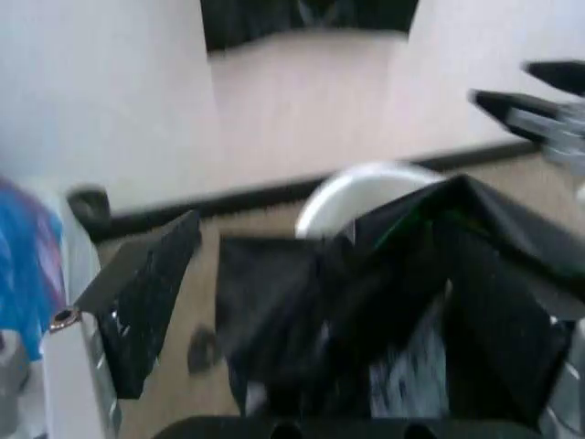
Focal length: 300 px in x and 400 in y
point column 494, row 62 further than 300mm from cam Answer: Yes
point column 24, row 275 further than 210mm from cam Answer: Yes
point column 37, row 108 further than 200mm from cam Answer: Yes
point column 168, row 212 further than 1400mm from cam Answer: No
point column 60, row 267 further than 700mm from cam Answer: No
